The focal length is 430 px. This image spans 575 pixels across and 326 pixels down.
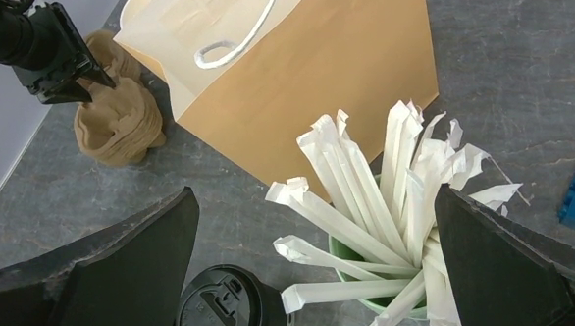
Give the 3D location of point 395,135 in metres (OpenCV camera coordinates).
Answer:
(0.073, -0.019, 0.280)

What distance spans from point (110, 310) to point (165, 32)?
0.937 feet

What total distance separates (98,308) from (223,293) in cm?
30.9

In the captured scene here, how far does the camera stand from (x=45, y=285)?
7.3 centimetres

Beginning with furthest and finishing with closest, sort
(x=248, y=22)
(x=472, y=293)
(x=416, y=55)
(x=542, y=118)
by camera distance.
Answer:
(x=542, y=118) → (x=416, y=55) → (x=248, y=22) → (x=472, y=293)

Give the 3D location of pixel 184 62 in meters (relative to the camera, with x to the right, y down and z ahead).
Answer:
(-0.070, -0.070, 0.297)

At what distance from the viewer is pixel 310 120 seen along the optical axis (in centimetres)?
36.0

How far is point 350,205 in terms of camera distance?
0.998 feet

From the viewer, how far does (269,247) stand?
51.3 cm

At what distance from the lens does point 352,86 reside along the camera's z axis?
0.367 meters

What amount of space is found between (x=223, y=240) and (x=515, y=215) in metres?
0.339

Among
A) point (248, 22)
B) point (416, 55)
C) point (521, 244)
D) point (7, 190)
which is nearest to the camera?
point (521, 244)

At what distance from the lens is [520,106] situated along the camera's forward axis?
454 mm

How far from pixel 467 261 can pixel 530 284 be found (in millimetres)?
36

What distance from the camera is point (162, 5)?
337 millimetres

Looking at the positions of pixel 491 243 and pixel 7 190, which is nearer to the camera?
pixel 491 243

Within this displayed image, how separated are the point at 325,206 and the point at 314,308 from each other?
208 millimetres

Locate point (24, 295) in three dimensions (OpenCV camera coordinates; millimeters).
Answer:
(-40, 20, 67)

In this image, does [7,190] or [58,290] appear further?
[7,190]

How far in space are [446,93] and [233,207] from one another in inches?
11.87

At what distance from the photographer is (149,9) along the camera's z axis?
0.336 metres

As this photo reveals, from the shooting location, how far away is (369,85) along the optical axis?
0.384 metres

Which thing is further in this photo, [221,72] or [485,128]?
[485,128]
